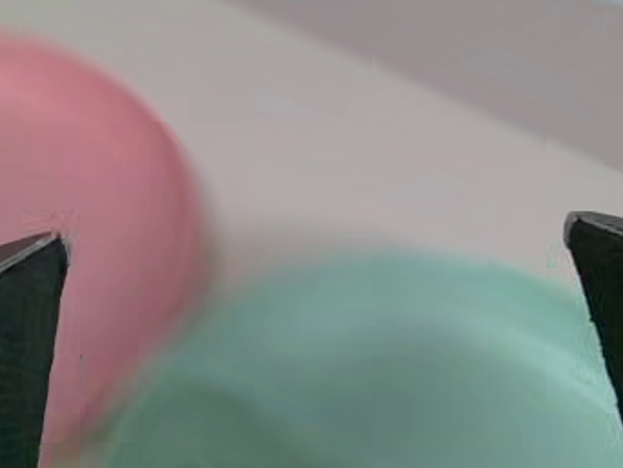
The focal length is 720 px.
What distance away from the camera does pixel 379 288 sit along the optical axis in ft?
0.767

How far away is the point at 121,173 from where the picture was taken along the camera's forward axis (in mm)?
241

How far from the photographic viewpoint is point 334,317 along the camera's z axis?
0.734 feet

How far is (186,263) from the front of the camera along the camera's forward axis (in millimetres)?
222

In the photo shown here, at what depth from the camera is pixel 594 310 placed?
98mm

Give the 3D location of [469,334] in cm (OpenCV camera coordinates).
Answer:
(4.9, 3.1, 23.2)

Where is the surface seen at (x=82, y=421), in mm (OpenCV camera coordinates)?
(-58, 47, 178)

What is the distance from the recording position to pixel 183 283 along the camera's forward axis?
21.6 centimetres

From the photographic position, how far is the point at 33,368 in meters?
0.082

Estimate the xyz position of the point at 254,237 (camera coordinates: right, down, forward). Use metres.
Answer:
(-0.020, 0.001, 0.247)

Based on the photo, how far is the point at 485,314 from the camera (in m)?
0.236

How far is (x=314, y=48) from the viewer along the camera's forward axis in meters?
0.352
